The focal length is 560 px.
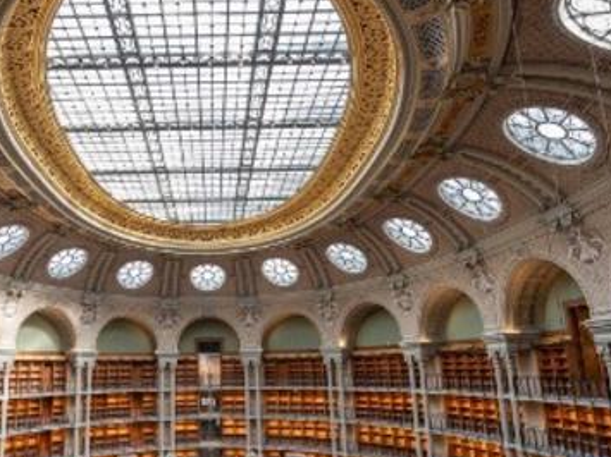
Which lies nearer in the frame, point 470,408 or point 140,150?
point 140,150

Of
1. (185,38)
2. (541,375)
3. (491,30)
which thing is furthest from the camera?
(541,375)

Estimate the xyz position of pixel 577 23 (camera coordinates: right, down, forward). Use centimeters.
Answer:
(437, -335, 1046)

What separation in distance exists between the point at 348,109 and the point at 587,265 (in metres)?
7.16

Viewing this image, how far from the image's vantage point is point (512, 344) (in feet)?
62.4

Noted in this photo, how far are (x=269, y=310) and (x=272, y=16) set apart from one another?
685 inches

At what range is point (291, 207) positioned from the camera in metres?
20.9

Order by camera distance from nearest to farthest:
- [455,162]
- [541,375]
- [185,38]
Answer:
1. [185,38]
2. [455,162]
3. [541,375]

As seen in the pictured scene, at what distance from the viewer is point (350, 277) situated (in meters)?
25.3

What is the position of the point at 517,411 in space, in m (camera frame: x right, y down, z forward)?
(6.55, 5.86, 18.67)

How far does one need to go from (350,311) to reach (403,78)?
50.8ft

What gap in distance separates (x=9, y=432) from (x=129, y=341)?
787cm

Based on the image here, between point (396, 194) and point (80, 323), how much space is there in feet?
49.5

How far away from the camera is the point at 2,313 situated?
1976 centimetres

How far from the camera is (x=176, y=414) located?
86.6ft

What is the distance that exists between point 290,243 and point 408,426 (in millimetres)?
8932

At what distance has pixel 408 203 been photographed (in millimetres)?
18770

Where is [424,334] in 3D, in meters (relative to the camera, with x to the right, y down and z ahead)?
(4.54, 4.23, 22.88)

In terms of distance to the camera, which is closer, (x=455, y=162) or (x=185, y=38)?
(x=185, y=38)

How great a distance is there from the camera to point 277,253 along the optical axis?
24.9 m

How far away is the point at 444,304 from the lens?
23197mm

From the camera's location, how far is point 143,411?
2632 centimetres

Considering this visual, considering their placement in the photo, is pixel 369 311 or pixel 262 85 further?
pixel 369 311
